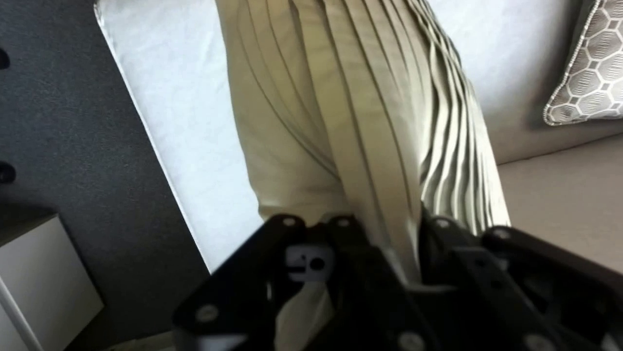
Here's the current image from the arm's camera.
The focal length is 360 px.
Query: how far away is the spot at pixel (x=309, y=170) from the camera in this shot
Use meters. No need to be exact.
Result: 0.16 meters.
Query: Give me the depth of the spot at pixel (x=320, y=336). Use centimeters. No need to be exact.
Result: 8 centimeters.
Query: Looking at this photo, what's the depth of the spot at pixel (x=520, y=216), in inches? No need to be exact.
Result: 25 inches.
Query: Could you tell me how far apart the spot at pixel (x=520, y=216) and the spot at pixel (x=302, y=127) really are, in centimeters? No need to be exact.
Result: 60 centimeters.
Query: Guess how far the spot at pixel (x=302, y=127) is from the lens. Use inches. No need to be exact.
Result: 6 inches.
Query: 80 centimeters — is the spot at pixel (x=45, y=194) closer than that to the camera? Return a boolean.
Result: False
